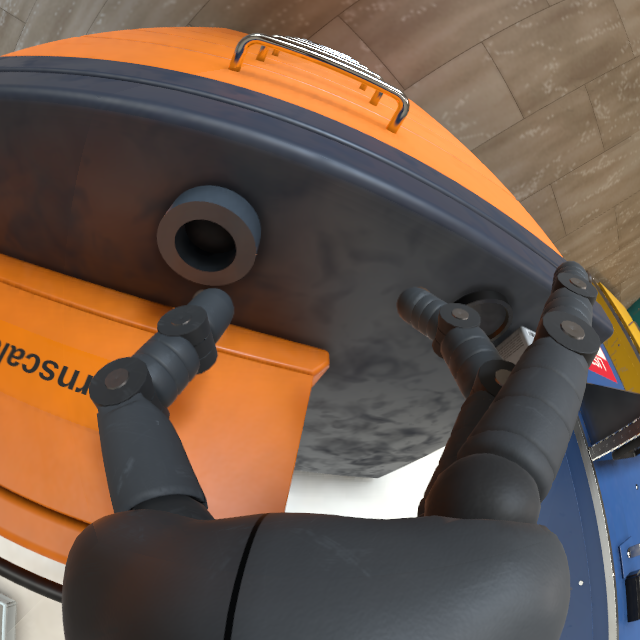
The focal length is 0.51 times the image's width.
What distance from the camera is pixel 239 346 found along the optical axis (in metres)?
0.19

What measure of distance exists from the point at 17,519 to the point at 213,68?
0.30 m

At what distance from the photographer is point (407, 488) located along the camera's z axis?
53.5cm

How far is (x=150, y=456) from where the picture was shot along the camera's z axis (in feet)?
0.21

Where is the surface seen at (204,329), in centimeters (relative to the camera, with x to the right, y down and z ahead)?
(-4.1, 0.3, 11.1)

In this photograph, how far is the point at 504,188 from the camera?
13.69 inches

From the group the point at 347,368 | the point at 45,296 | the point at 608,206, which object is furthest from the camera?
the point at 608,206

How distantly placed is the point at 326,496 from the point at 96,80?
1.830 feet

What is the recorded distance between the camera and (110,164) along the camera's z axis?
119mm

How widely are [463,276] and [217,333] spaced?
13.3 cm

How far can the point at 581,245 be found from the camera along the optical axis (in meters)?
1.15

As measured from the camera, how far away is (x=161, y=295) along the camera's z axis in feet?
0.61

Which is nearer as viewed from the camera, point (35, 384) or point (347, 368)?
point (35, 384)

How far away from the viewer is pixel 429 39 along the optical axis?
25.71 inches

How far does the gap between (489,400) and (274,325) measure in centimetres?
14.8

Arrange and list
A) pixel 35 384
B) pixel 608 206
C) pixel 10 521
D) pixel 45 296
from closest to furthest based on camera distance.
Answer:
pixel 10 521 → pixel 35 384 → pixel 45 296 → pixel 608 206

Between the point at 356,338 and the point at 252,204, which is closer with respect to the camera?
the point at 252,204

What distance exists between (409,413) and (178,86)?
317 millimetres

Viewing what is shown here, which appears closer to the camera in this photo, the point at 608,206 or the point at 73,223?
the point at 73,223

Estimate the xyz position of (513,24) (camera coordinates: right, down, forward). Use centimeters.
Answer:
(57.2, -87.4, 56.2)

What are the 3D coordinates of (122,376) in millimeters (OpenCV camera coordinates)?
(-60, 17, 86)

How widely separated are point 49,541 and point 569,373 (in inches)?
7.54

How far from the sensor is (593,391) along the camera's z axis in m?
0.47
